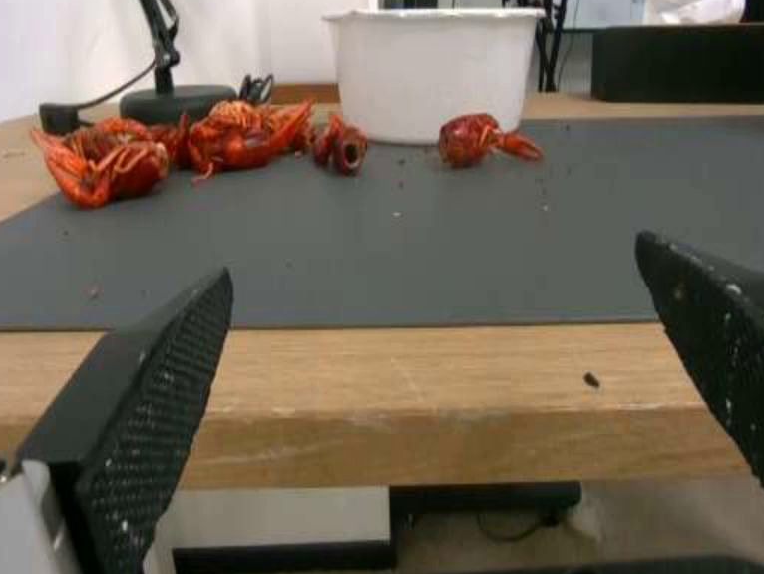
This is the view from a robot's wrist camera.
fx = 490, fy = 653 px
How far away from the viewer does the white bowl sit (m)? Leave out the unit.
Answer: 0.425
